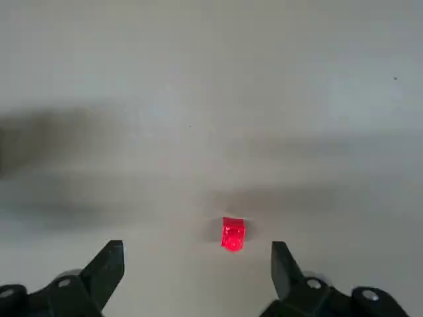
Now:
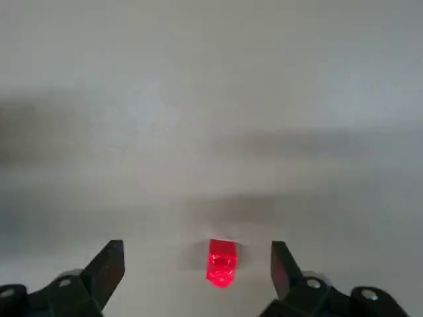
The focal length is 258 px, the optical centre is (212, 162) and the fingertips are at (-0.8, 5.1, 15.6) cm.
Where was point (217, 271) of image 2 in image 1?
[230, 239]
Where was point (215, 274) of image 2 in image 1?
[228, 241]
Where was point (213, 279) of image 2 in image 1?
[226, 245]
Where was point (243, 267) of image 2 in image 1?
[250, 240]
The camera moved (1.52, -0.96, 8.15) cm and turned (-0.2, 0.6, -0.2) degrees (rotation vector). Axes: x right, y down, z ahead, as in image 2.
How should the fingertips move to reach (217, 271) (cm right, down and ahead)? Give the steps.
Match in image 1: (230, 239)
Lens distortion: small
With the camera's turn undone = (230, 239) rotated by (0.2, -0.6, 0.2) degrees = (227, 238)
Disparity in y = 238 - 271 = -33 px
Pixels from centre = 238 - 162 = 76 px
Depth = (focal length · move down - pixels from centre · move ahead) / disparity = (258 · (-0.96) - 76 · 8.15) / (-33) = (-247.68 - 619.4) / (-33) = -867.08 / (-33) = 26.3 cm
Right of the camera = (x - centre x) · depth / focal length = (217 - 212) · 26.3 / 258 = 0.5 cm
Down from the camera = (y - centre y) · depth / focal length = (271 - 162) · 26.3 / 258 = 11.1 cm
Offset = (right, down, depth) - fingertips = (0.5, 11.1, 26.3) - (-0.8, 5.1, 15.6) = (1.3, 6.0, 10.7) cm
Between the fingers? no
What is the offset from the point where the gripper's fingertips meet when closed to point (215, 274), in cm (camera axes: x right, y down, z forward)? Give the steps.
Match in image 1: (228, 241)
Lens distortion: small
With the camera's turn undone = (228, 241) rotated by (0.2, -0.6, 0.2) degrees = (225, 240)
Disparity in y = 240 - 274 = -34 px
Pixels from centre = 240 - 162 = 78 px
Depth = (focal length · move down - pixels from centre · move ahead) / disparity = (258 · (-0.96) - 78 · 8.15) / (-34) = (-247.68 - 635.7) / (-34) = -883.38 / (-34) = 26.0 cm
Right of the camera = (x - centre x) · depth / focal length = (215 - 212) · 26.0 / 258 = 0.3 cm
Down from the camera = (y - centre y) · depth / focal length = (274 - 162) · 26.0 / 258 = 11.3 cm
Offset = (right, down, depth) - fingertips = (0.3, 11.3, 26.0) - (-0.8, 5.1, 15.6) = (1.1, 6.2, 10.4) cm
Between the fingers? no
